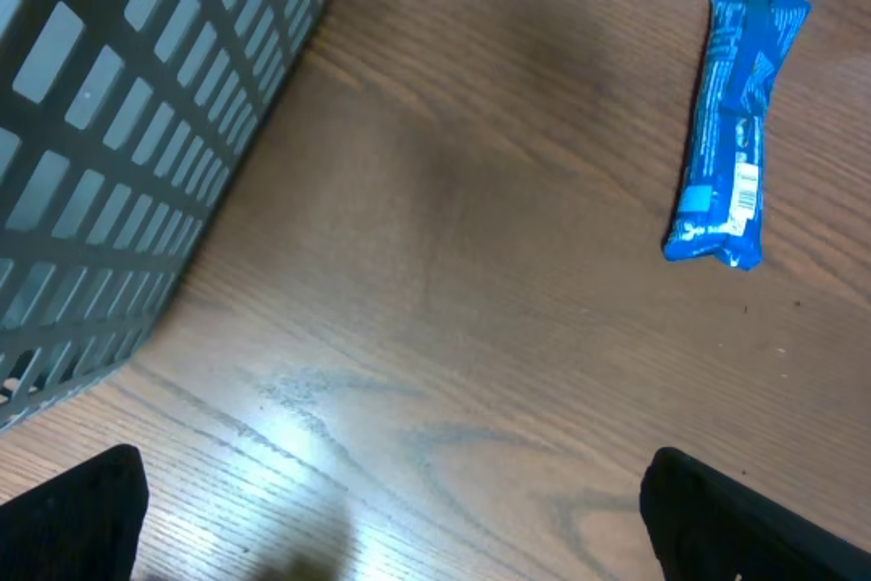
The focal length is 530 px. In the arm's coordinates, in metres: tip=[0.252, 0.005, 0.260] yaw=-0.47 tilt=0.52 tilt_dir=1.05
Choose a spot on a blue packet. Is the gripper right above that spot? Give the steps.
Blue packet: pixel (754, 25)
Going straight down, the gripper lands at: (376, 363)
Gap right in the picture ≈ 0.255 m
Gap up in the picture ≈ 0.235 m
Picture right, in the arm's axes = (cos(yaw), sin(yaw)) = (cos(-0.47), sin(-0.47)) = (0.892, -0.453)
Picture up, in the arm's axes = (-sin(yaw), cos(yaw)) = (0.453, 0.892)
Move = gap right × picture right + gap up × picture up = 0.255 × (0.892, -0.453) + 0.235 × (0.453, 0.892) = (0.334, 0.094) m
New position = tip + move = (0.252, 0.005) + (0.334, 0.094) = (0.586, 0.099) m
Length of the move = √(0.334² + 0.094²) = 0.347 m
Lined up (within 0.02 m)? 0.347 ≥ 0.02, so no
